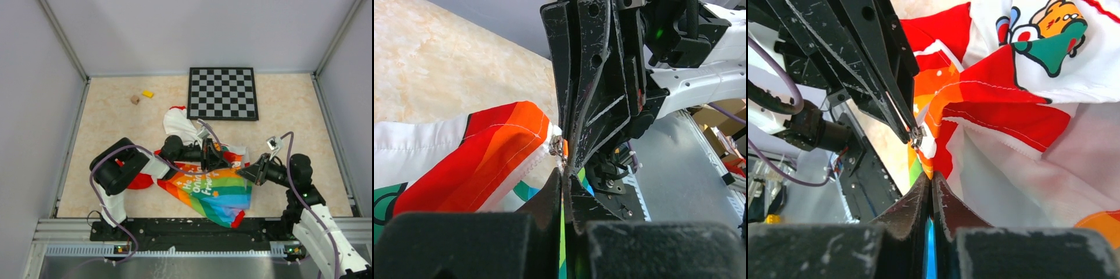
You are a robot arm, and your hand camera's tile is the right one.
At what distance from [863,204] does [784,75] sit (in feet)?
0.831

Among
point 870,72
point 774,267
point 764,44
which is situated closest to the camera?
point 774,267

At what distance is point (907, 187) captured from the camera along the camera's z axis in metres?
0.379

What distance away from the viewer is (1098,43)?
0.190m

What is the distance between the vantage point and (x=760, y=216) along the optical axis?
1.305 m

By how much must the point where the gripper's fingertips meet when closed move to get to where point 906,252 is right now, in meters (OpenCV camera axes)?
(-0.004, -0.001, -0.105)

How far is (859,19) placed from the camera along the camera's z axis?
0.153 meters

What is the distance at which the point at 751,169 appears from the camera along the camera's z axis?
0.827 m

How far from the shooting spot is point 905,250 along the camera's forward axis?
1.70 inches

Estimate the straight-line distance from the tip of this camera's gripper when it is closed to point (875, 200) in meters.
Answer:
0.306

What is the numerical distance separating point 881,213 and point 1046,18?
34.4cm

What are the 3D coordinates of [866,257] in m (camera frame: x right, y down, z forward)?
(-0.008, 0.015, 0.031)

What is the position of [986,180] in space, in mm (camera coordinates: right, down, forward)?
(59, 45, 275)

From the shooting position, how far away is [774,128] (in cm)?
44.5

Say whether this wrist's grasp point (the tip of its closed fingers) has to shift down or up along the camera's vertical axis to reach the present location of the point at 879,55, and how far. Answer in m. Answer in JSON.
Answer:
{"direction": "up", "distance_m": 0.073}

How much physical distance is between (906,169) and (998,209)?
0.178 m

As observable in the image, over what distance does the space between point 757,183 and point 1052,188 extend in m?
1.400

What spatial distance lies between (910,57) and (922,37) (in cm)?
23.3

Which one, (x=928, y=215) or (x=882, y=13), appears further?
(x=882, y=13)

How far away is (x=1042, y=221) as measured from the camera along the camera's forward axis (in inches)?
8.58

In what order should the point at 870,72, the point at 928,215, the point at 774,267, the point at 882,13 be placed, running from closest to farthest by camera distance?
the point at 774,267 < the point at 928,215 < the point at 870,72 < the point at 882,13

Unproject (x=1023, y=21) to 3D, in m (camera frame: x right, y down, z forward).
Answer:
(0.087, -0.115, 0.242)

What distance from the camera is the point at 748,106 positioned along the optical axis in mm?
407

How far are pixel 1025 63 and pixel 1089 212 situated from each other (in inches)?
4.96

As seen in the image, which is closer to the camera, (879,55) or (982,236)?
(982,236)

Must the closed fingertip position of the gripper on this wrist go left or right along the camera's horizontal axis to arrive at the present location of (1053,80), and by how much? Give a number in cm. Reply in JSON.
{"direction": "right", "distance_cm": 9.1}

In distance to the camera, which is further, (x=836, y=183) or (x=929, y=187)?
(x=836, y=183)
